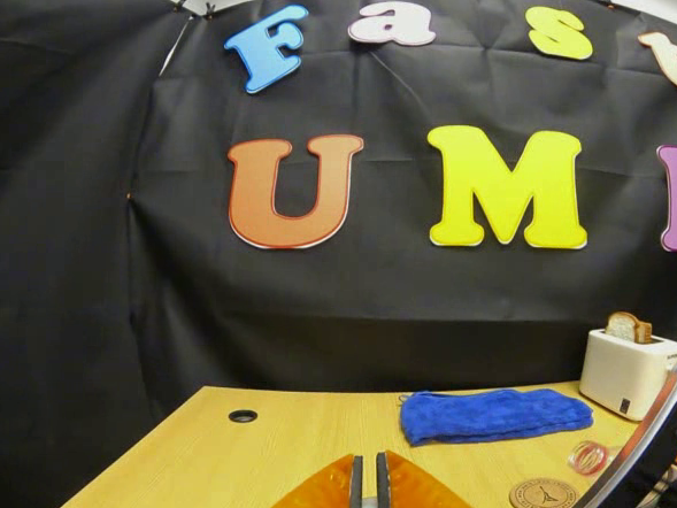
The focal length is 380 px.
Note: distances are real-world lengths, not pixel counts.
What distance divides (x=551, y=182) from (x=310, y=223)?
0.515 m

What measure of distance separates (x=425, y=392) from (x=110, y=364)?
68.1 centimetres

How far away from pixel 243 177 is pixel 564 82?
81.7 centimetres

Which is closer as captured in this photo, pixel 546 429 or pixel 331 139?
pixel 546 429

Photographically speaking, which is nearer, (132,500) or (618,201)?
(132,500)

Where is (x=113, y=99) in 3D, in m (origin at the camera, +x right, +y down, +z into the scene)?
(-0.566, -0.462, 0.716)

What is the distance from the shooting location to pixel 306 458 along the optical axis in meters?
0.434

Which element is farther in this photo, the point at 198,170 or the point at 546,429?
the point at 198,170

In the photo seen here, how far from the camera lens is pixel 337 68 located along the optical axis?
2.664ft

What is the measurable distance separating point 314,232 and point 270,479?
52.6 cm

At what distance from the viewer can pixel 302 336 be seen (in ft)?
2.370

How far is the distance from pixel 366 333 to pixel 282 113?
608mm

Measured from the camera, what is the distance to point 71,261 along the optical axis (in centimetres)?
62.4

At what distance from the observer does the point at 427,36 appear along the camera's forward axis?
77.5 centimetres

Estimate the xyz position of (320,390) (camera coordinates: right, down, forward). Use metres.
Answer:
(-0.043, 0.322, 0.721)

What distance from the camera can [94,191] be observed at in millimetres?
688

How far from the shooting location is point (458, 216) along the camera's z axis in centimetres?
70.3

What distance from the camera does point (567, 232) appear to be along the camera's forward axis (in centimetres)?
64.9

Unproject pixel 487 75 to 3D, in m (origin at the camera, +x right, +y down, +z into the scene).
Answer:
(0.335, -0.501, 0.731)

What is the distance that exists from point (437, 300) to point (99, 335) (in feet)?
2.370

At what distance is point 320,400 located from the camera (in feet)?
2.166

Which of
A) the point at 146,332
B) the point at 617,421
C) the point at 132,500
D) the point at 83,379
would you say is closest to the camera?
the point at 132,500

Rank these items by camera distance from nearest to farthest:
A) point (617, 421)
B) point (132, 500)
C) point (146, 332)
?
1. point (132, 500)
2. point (617, 421)
3. point (146, 332)
